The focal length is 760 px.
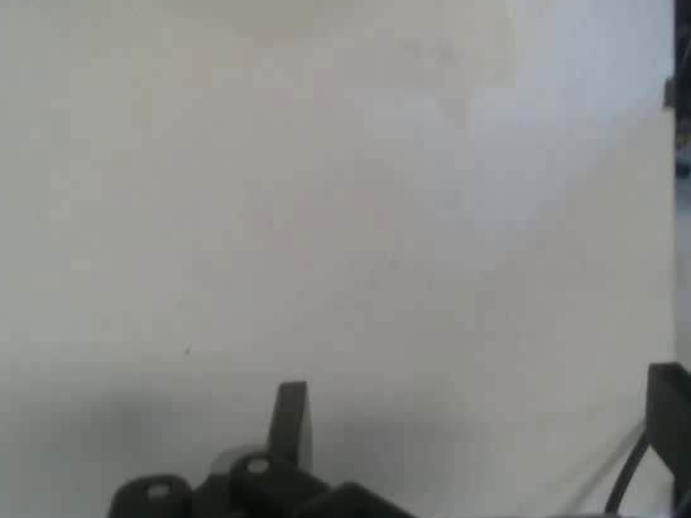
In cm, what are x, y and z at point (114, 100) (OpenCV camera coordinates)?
(-9.8, -6.7, 32.5)

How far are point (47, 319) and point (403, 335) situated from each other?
6.16 inches

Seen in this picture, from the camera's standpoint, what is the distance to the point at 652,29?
0.331 metres

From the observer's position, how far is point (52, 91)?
1.059 ft

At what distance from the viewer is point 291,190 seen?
33.2cm

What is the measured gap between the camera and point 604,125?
33.5 cm

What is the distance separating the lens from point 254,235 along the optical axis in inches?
13.14

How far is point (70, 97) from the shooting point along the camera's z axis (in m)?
0.323

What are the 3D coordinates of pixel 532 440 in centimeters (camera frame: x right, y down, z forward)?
(8.5, 8.2, 34.8)

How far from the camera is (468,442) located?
1.138 ft

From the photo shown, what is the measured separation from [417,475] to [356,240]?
111 mm

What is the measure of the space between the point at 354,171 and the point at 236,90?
0.199ft

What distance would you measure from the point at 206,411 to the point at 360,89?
0.517 feet

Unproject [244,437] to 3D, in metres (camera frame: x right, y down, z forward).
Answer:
(-0.045, 0.081, 0.343)

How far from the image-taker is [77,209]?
1.079 feet

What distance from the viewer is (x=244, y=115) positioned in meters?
0.328

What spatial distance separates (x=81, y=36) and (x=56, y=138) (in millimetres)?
44

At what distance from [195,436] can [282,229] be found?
0.101m
